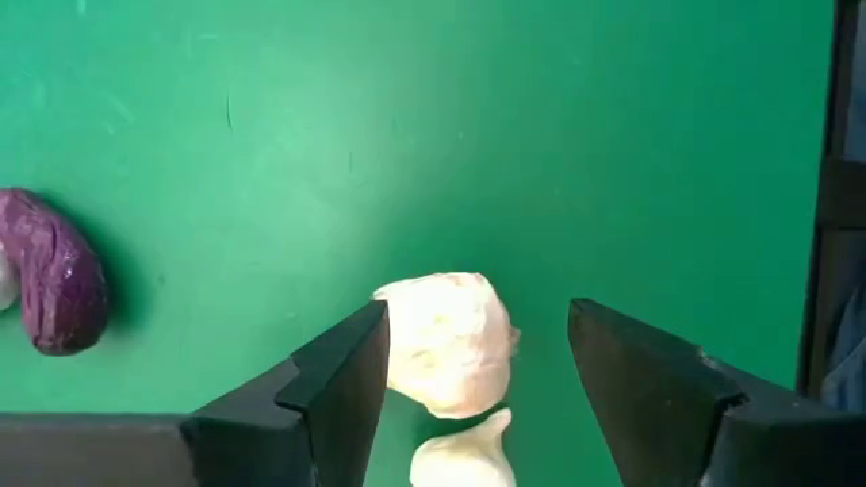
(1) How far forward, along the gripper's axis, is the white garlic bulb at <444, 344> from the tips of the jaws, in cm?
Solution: 0.8
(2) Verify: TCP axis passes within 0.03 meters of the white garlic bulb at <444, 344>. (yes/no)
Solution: Yes
